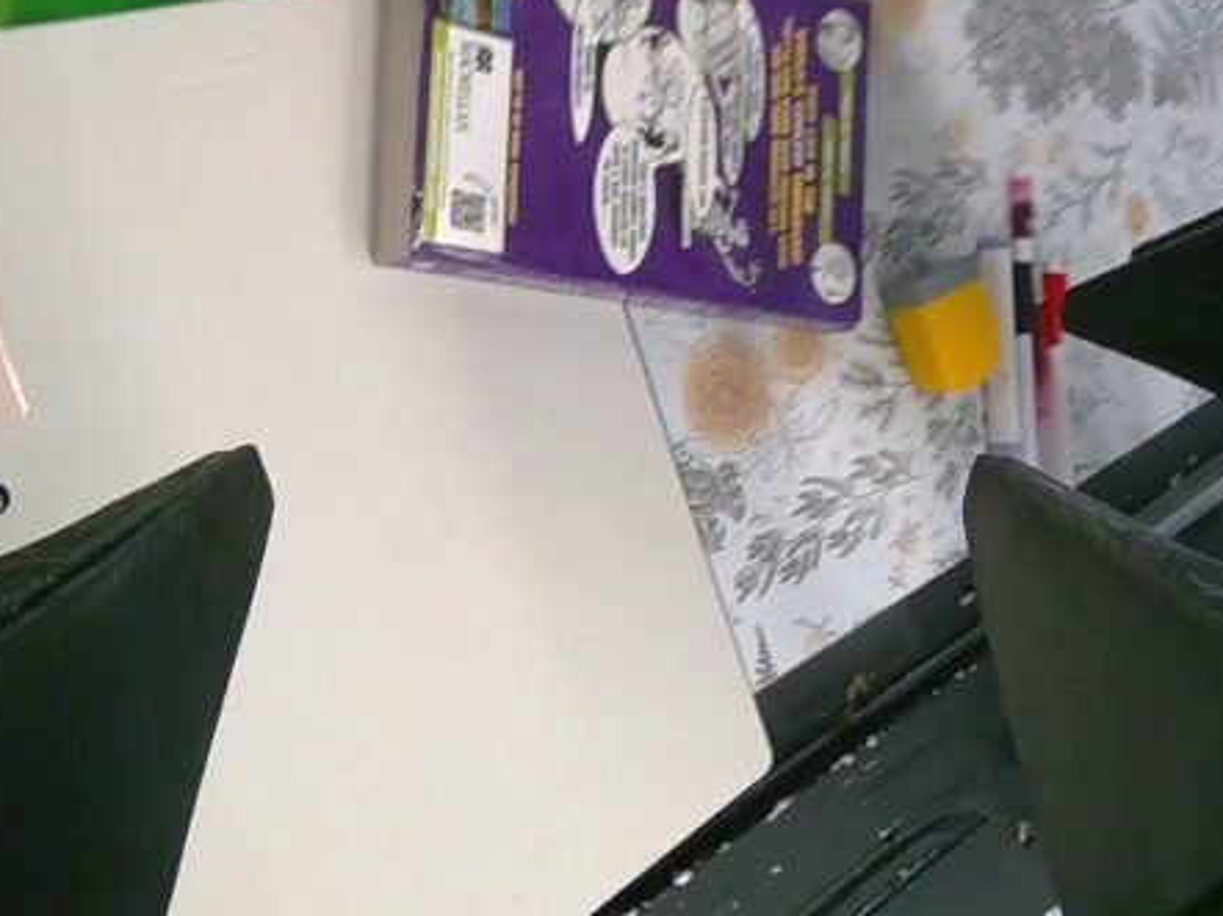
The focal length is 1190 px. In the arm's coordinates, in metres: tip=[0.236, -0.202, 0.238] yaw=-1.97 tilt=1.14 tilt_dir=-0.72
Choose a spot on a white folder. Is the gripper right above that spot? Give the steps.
White folder: at (488, 731)
Going straight down, the gripper lands at: (180, 505)
Error right in the picture ≈ 0.099 m
Error up in the picture ≈ -0.068 m
Picture right, in the arm's axes = (cos(yaw), sin(yaw)) = (cos(-1.97), sin(-1.97)) = (-0.389, -0.921)
Picture up, in the arm's axes = (-sin(yaw), cos(yaw)) = (0.921, -0.389)
Move = error right * picture right + error up * picture up = 0.099 * (-0.389, -0.921) + (-0.068) * (0.921, -0.389) = (-0.101, -0.065) m
Target = tip + move = (0.236, -0.202) + (-0.101, -0.065) = (0.135, -0.267) m
Length of the move = sqrt((-0.101)^2 + (-0.065)^2) = 0.120 m
Lined up (within 0.02 m)? 0.120 >= 0.02, so no
